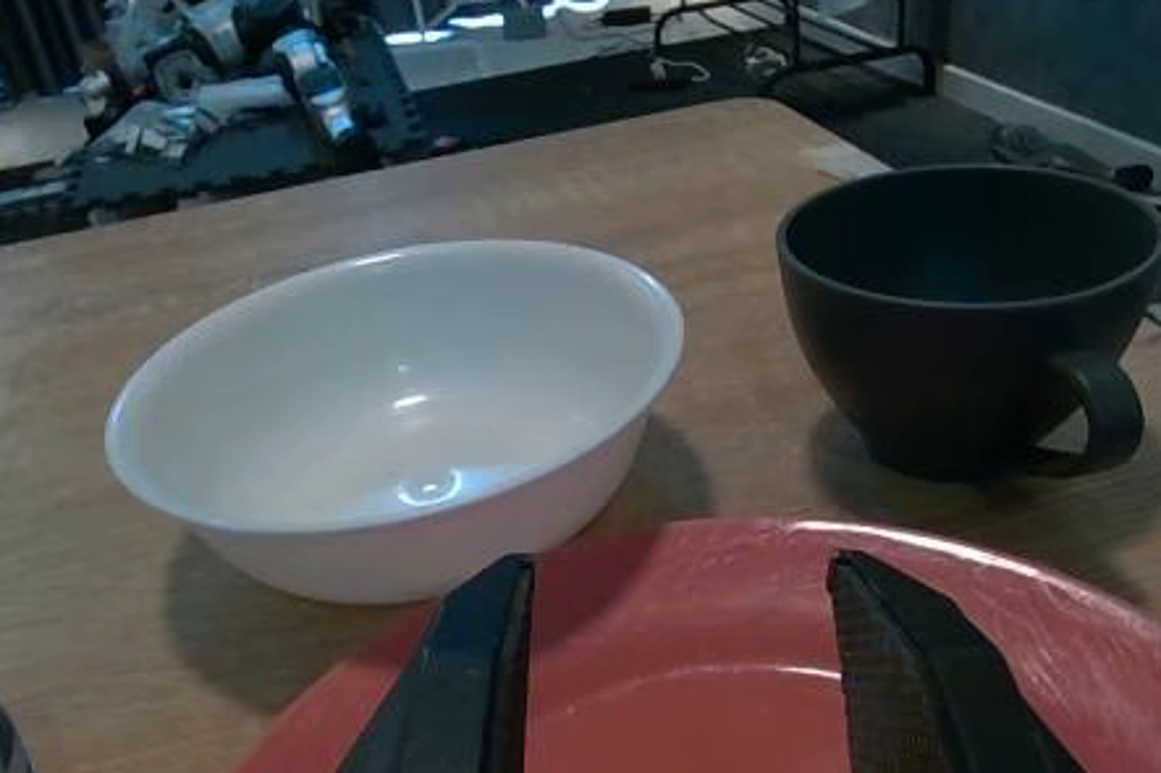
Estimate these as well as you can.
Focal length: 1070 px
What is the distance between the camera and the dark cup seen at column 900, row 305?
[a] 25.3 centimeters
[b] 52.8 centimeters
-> [a] 25.3 centimeters
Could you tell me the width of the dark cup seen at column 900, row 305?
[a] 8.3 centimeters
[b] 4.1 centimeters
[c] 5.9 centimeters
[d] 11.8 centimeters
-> [a] 8.3 centimeters
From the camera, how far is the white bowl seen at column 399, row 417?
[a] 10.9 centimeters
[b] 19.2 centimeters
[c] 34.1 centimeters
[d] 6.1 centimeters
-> [c] 34.1 centimeters
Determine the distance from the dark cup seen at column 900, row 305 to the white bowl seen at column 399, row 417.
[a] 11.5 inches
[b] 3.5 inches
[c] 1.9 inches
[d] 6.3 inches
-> [d] 6.3 inches
